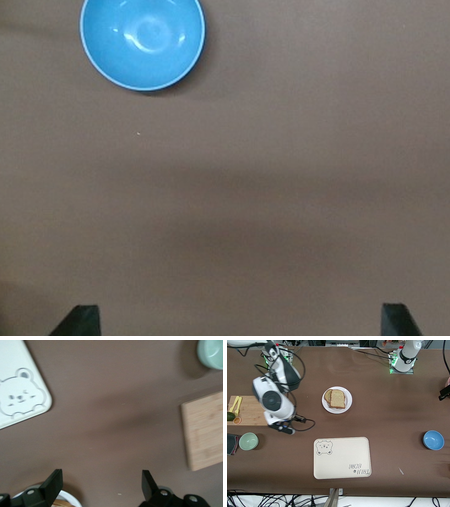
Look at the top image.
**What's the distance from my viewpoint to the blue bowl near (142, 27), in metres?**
about 0.550 m

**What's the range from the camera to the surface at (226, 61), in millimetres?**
about 561 mm

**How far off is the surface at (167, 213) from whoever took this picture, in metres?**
about 0.607 m

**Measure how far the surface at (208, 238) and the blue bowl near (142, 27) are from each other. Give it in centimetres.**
about 26.9 cm

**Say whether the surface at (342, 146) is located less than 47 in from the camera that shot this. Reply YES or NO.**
YES

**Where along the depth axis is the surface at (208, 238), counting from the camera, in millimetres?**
about 609 mm

